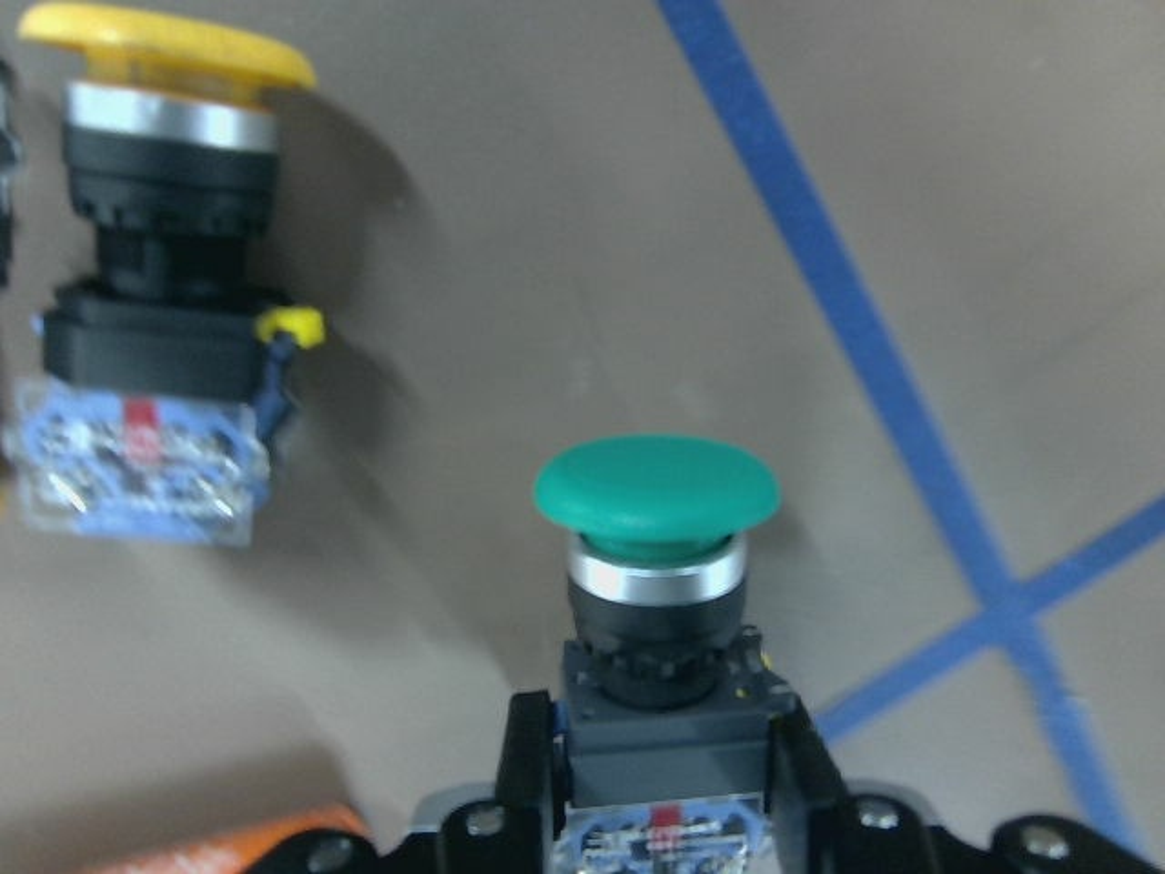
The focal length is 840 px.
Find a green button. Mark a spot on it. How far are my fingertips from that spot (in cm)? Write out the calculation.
Where the fingertips would meet: at (653, 743), depth ≈ 16.0 cm
Green button: at (652, 499), depth ≈ 13.0 cm
Forward = object depth - fingertip depth = 13.0 - 16.0 = -3.0 cm
Right of the fingertips ≈ -0.2 cm
Down from the fingertips ≈ -4.8 cm
Distance = √(forward² + right² + down²) = √((-3.0)² + (-0.2)² + (-4.8)²) = 5.7 cm
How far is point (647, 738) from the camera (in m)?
0.14
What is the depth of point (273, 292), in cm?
14.3
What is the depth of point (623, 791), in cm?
13.7
